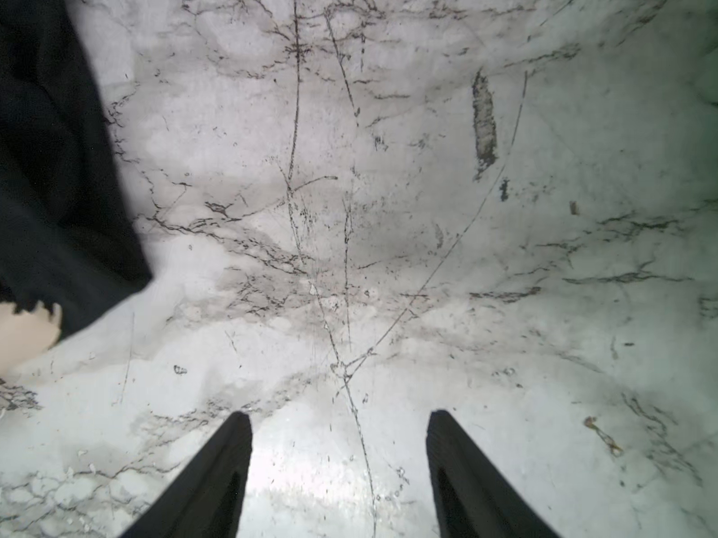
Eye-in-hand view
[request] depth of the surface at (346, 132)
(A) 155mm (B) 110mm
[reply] (A) 155mm
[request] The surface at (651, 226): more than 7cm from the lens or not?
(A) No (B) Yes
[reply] (B) Yes
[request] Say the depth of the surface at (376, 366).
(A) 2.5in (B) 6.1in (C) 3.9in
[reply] (B) 6.1in
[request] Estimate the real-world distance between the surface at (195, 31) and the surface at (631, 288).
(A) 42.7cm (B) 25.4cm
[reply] (B) 25.4cm
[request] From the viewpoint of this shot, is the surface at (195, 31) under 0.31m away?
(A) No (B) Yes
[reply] (B) Yes
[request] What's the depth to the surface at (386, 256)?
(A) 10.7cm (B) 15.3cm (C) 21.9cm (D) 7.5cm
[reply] (B) 15.3cm
